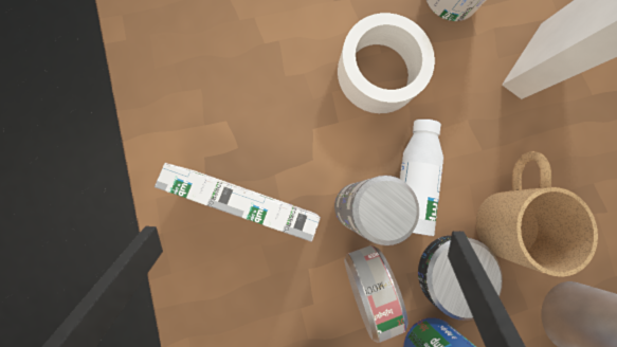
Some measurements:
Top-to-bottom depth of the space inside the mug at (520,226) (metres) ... 0.07 metres
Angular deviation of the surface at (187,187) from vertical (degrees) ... 90°
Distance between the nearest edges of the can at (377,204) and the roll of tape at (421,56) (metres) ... 0.09 metres
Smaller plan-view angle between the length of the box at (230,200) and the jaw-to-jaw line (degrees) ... 18°
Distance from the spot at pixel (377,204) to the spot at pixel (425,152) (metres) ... 0.13 metres
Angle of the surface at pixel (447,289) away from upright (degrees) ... 90°
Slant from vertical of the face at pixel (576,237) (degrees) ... 1°
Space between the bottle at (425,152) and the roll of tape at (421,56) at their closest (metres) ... 0.02 metres
